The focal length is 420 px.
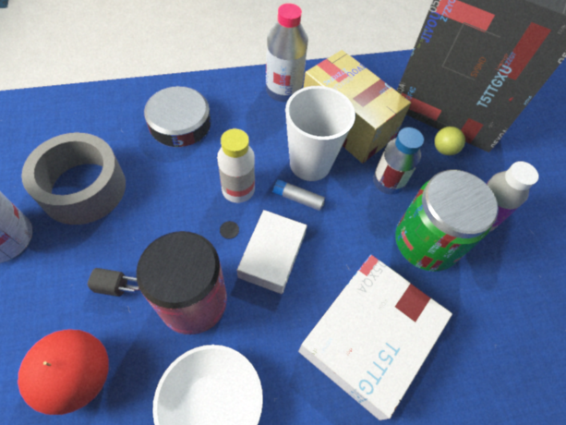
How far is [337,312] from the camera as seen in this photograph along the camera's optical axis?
44.0cm

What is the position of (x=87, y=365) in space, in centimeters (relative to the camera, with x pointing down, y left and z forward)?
(13.7, 17.6, 38.7)

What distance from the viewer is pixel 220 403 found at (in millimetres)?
428

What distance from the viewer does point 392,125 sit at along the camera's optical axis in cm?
55.3

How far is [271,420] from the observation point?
42.6 cm

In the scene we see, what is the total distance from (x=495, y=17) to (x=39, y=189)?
1.778 feet

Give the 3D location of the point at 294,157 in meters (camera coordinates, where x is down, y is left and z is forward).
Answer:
(-0.070, -0.014, 0.530)

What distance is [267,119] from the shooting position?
609mm

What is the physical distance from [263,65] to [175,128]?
19.9cm

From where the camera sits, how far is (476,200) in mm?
435

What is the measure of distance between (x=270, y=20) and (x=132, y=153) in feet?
5.005

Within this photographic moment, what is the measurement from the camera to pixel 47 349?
384mm

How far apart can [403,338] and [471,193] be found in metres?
0.167

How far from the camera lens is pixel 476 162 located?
593 mm

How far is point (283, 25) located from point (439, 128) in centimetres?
27.1

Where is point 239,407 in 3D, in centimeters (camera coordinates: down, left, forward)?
(19.4, 4.3, 42.5)

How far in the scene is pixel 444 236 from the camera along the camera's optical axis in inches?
17.06

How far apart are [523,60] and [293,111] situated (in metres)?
0.272
